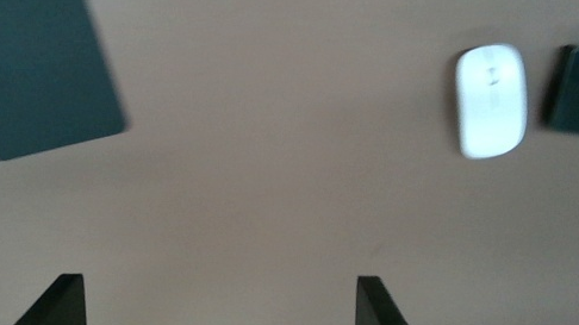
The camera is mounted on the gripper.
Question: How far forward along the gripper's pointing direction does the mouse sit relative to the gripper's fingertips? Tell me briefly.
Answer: About 27.1 cm along the axis.

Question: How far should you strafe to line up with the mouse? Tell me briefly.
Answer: Around 23.4 cm to the right.

